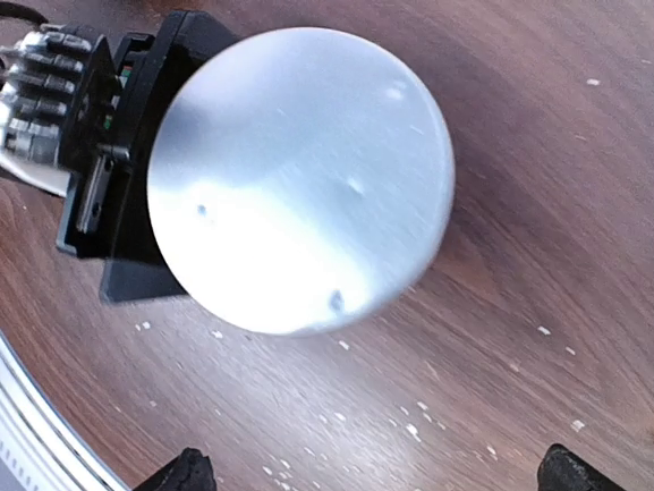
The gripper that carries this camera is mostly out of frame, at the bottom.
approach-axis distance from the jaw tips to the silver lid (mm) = 29
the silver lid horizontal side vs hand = left
